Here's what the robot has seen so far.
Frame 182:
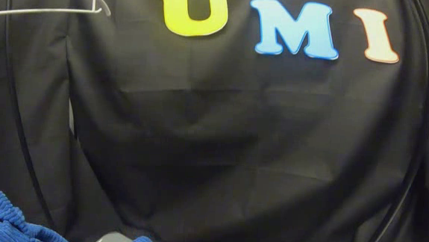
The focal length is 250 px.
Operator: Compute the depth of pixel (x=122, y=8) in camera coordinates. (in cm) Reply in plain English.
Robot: 91.4 cm.
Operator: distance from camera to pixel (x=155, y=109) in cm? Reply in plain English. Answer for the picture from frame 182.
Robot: Around 97.2 cm.
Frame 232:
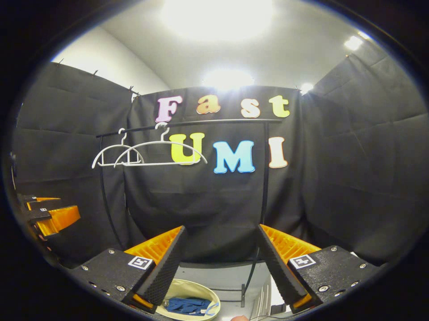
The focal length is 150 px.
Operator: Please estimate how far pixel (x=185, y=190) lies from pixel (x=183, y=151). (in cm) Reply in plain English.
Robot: Straight line: 37.5 cm.
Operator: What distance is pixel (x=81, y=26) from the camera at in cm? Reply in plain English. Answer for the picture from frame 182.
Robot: Depth: 92.9 cm.
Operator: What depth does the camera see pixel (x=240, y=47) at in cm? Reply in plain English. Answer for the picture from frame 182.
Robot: The depth is 92.7 cm.
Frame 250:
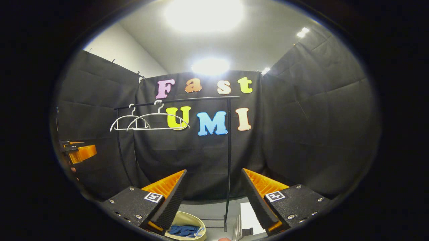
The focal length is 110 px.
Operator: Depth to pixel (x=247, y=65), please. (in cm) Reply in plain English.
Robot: It's roughly 272.1 cm from the lens.
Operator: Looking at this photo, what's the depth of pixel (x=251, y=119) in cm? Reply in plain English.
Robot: Estimated at 126.1 cm.
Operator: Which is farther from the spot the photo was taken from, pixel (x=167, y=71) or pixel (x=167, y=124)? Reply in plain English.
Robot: My answer is pixel (x=167, y=71).
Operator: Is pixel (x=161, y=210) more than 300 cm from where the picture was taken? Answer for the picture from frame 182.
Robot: No.
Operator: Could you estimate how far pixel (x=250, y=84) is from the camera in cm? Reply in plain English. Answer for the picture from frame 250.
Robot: Estimated at 133.7 cm.
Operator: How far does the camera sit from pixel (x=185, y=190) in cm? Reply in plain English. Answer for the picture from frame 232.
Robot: Approximately 115.8 cm.
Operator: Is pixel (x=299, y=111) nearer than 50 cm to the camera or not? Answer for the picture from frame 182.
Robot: No.
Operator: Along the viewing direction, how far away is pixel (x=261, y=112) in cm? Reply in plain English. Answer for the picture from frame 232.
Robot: I'd estimate 122.2 cm.
